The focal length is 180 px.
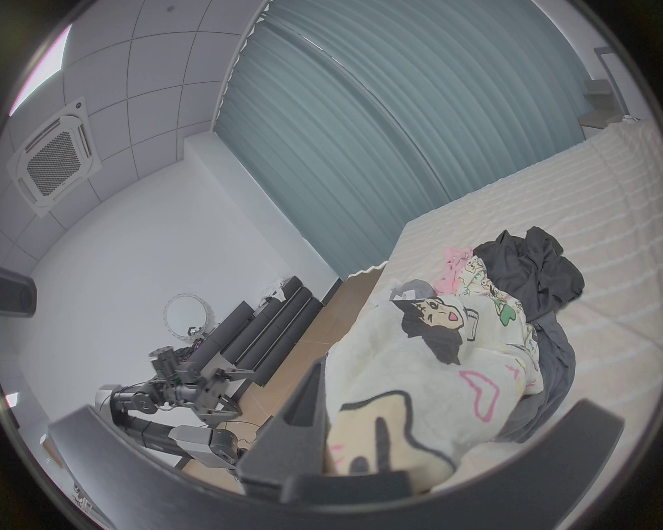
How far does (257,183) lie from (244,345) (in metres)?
1.94

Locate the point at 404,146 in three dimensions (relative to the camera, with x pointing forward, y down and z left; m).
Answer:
(1.148, -0.905, -0.559)

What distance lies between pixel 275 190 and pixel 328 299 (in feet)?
5.05

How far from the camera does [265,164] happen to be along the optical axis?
1892 millimetres

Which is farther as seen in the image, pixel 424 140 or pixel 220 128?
pixel 220 128

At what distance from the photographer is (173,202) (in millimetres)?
1756

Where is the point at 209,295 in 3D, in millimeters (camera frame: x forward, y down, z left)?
(1765, 340, 1375)

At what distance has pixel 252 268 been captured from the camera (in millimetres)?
2142

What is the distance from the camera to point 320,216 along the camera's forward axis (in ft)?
6.62

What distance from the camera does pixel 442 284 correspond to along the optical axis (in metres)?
0.47

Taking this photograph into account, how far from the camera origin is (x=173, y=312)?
1.48m

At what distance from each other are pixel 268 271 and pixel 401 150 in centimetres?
196.6

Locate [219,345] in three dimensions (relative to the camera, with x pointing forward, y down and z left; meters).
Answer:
(1.425, 0.754, 1.051)

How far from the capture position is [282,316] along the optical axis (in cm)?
190.5

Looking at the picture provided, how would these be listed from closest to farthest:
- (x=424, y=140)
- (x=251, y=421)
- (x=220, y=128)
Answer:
(x=424, y=140) → (x=251, y=421) → (x=220, y=128)

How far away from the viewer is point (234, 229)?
214.5 cm

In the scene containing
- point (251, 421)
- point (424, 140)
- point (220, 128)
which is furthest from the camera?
point (220, 128)

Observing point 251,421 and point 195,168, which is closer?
point 251,421

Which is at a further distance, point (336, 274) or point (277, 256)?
point (336, 274)

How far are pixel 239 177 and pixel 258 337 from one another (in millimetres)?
1925

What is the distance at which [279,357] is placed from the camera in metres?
1.74

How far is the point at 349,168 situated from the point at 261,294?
171.2 cm

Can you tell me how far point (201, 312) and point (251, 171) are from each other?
1.82 meters
